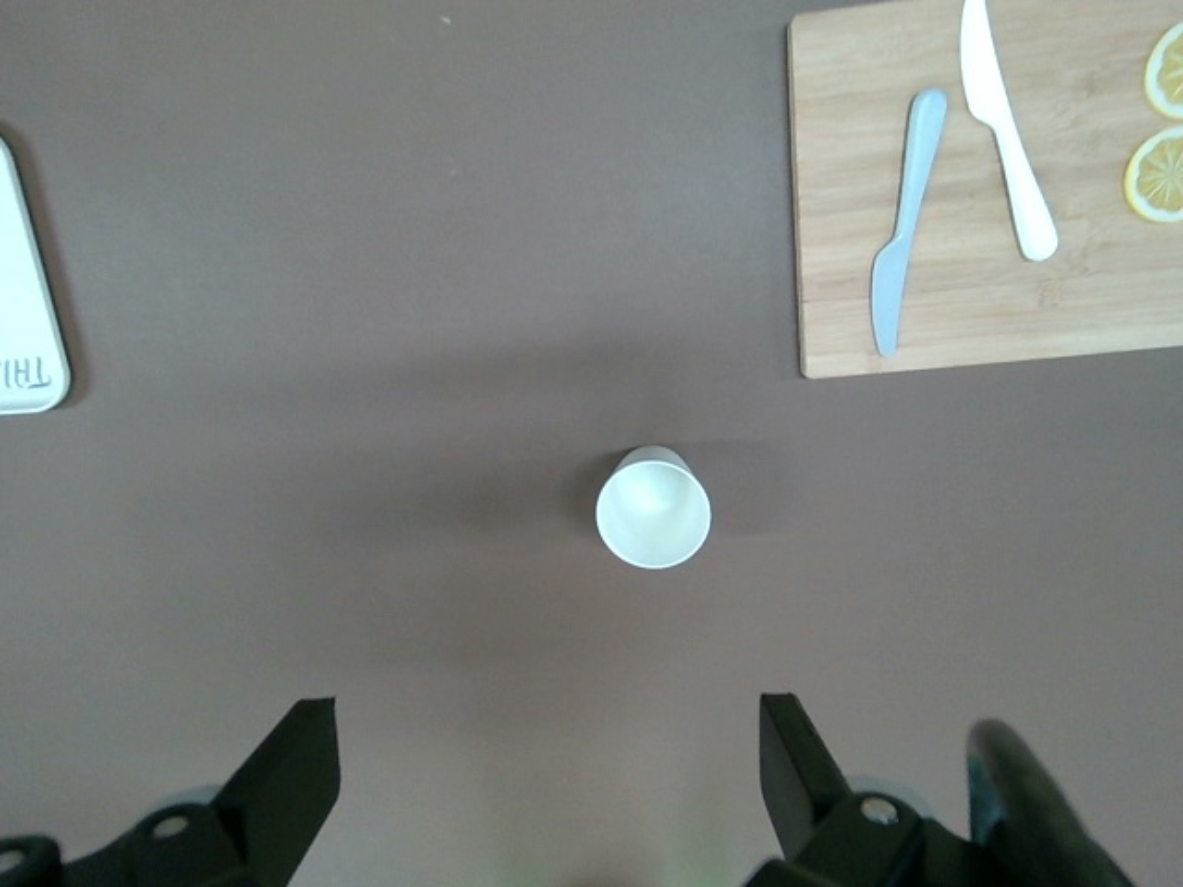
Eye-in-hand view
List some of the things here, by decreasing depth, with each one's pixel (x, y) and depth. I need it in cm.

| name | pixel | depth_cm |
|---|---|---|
| white cup | [653, 512] | 53.6 |
| light blue knife | [926, 117] | 47.3 |
| white knife | [982, 80] | 46.6 |
| wooden cutting board | [1073, 71] | 46.2 |

